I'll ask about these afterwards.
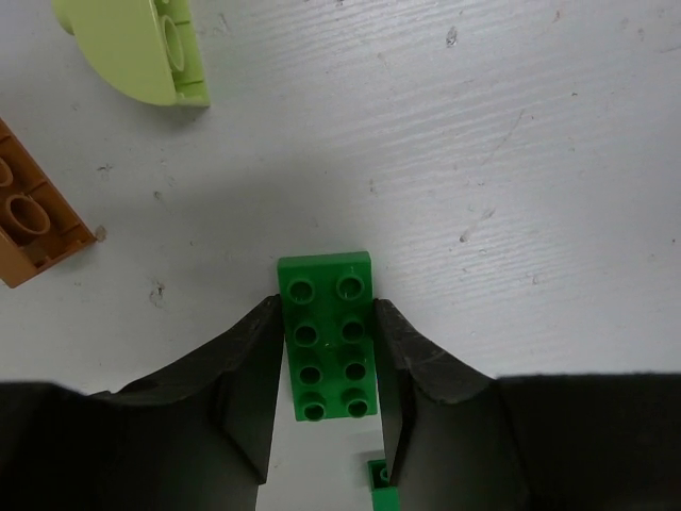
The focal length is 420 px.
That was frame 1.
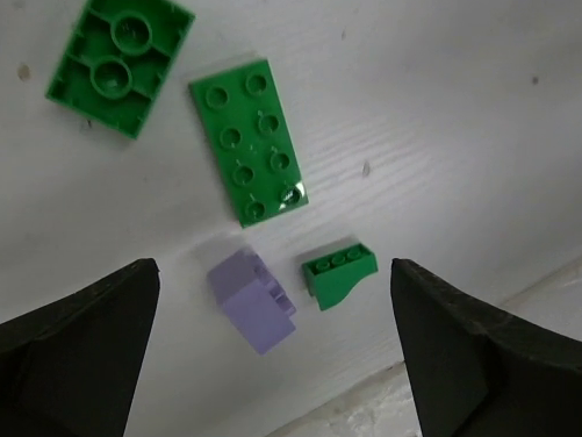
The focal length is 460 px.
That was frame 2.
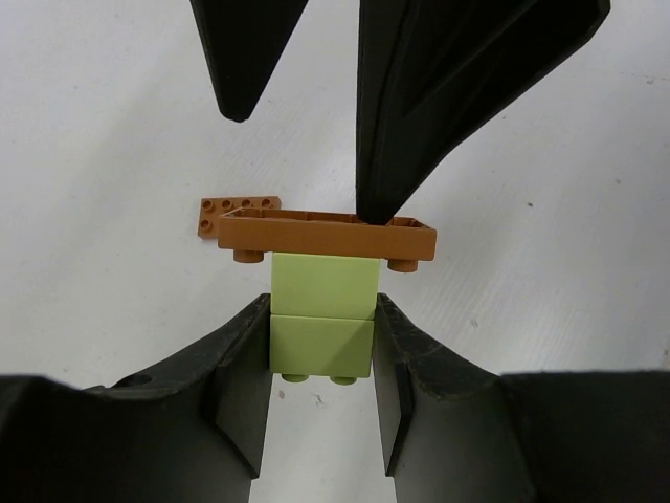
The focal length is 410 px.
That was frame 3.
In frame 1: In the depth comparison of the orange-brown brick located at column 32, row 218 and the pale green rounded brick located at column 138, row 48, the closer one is the pale green rounded brick.
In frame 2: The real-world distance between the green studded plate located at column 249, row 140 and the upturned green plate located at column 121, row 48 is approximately 2.3 inches.
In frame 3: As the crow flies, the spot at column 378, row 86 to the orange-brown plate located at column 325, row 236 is 1.7 inches.
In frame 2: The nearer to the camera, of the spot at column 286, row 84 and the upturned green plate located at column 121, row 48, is the upturned green plate located at column 121, row 48.
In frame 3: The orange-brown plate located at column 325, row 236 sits 4.6 inches from the camera.
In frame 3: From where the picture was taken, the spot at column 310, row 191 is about 12.8 inches away.
